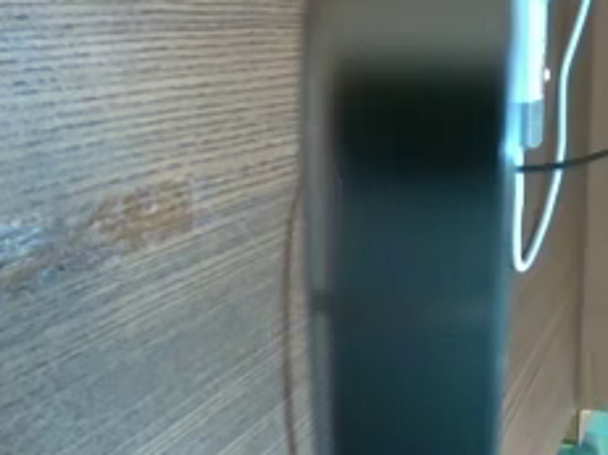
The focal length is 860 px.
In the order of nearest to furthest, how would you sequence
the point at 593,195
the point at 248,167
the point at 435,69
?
the point at 435,69 < the point at 248,167 < the point at 593,195

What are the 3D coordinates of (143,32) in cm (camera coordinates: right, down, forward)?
(-4.1, -5.1, 23.2)

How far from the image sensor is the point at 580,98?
0.857 m

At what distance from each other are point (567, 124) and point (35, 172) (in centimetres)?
69.8

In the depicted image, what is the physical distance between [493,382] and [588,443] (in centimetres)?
278.3

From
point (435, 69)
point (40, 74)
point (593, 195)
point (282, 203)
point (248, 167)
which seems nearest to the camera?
point (435, 69)

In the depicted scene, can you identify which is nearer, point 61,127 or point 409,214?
point 409,214

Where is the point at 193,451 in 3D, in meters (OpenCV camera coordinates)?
(-0.032, 0.068, 0.265)

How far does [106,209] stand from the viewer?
224 millimetres

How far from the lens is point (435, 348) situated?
5.1 cm

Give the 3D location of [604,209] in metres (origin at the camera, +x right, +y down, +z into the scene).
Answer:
(0.342, -0.021, 0.935)

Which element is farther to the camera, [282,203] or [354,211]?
[282,203]

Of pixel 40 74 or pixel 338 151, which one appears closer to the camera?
pixel 338 151

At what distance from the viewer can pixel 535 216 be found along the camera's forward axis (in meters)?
0.676

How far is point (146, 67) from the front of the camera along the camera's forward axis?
0.767 feet

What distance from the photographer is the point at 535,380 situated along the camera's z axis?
742 mm

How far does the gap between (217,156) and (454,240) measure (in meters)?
0.221

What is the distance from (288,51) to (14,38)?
0.401 ft

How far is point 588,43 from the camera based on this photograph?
87.8 centimetres

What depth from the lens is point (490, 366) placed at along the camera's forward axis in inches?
2.02

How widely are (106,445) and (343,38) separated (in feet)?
0.658

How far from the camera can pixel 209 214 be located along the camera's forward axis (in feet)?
0.867
